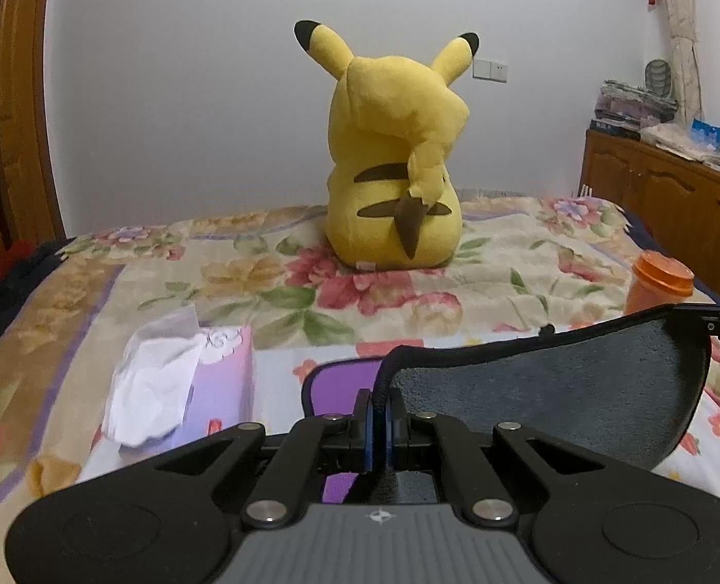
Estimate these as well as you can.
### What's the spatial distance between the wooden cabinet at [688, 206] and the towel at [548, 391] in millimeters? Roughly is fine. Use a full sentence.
The vector from the wooden cabinet at [688, 206] to the towel at [548, 391] has a length of 1529 mm.

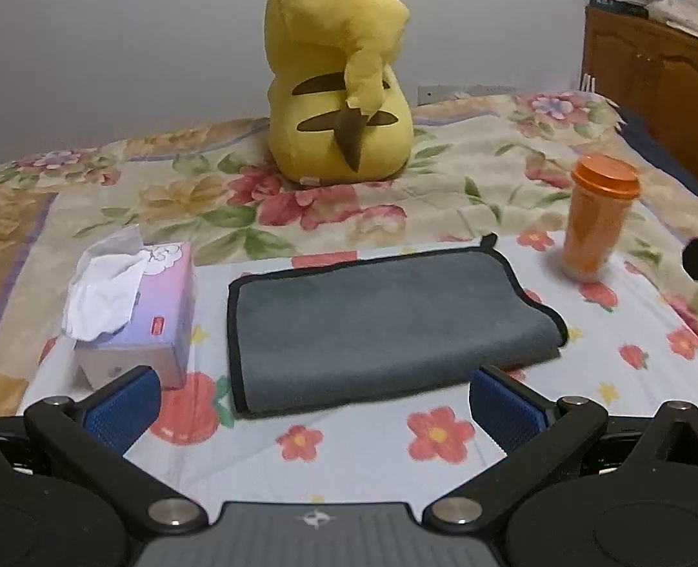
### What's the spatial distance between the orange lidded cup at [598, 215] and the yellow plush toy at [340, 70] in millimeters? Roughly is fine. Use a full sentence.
The vector from the orange lidded cup at [598, 215] to the yellow plush toy at [340, 70] has a length of 425 mm.

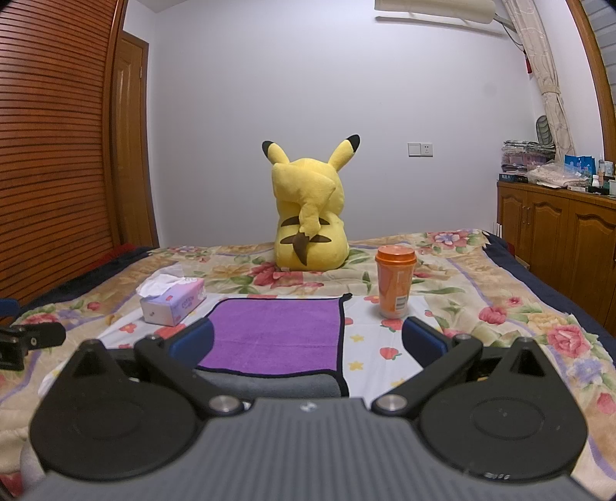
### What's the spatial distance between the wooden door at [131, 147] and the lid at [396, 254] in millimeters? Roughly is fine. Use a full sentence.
The vector from the wooden door at [131, 147] to the lid at [396, 254] has a length of 2039 mm.

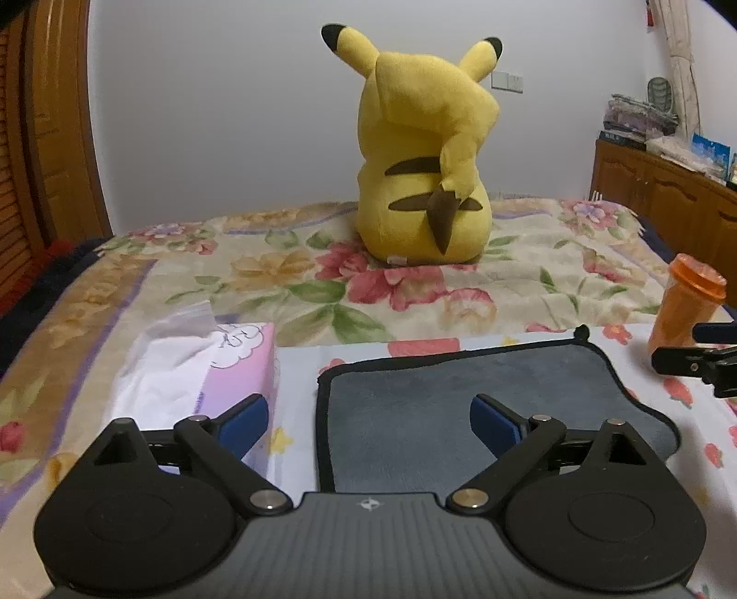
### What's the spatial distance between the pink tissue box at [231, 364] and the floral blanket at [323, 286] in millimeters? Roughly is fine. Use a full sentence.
The vector from the pink tissue box at [231, 364] to the floral blanket at [323, 286] has a length of 269 mm.

